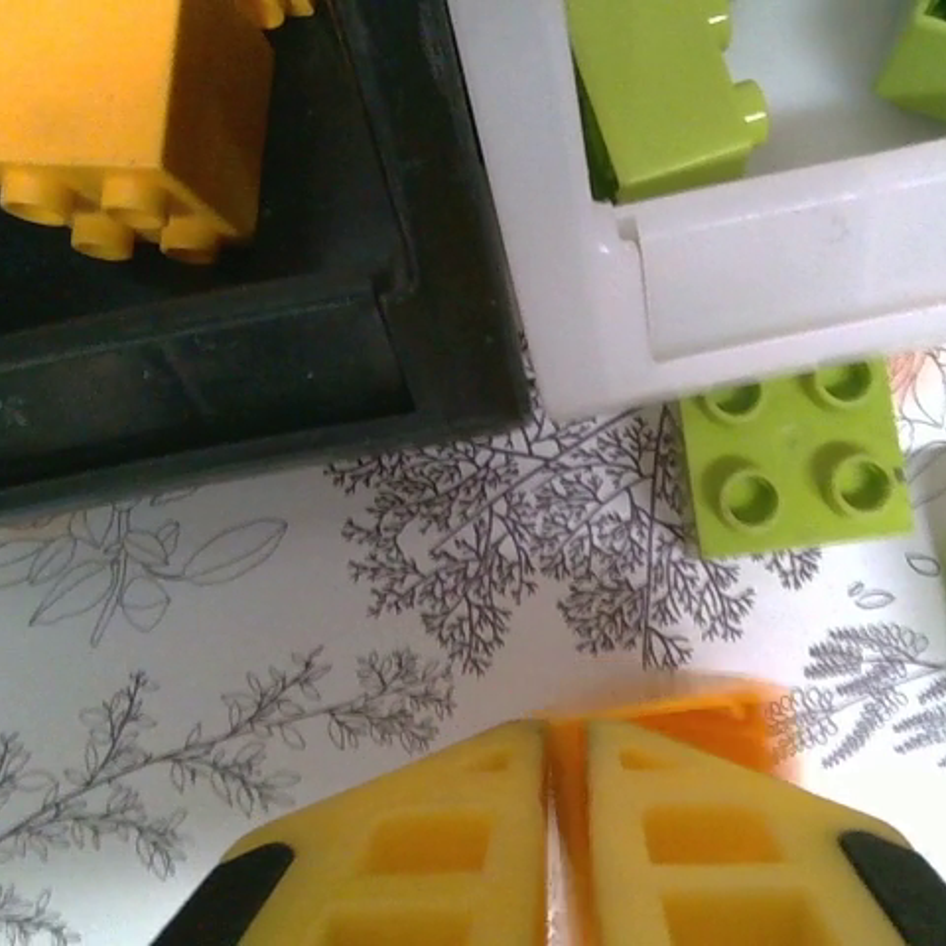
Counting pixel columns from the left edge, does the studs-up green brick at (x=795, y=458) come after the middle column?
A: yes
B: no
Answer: A: yes
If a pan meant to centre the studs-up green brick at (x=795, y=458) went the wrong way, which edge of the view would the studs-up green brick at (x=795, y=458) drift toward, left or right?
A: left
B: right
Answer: B: right
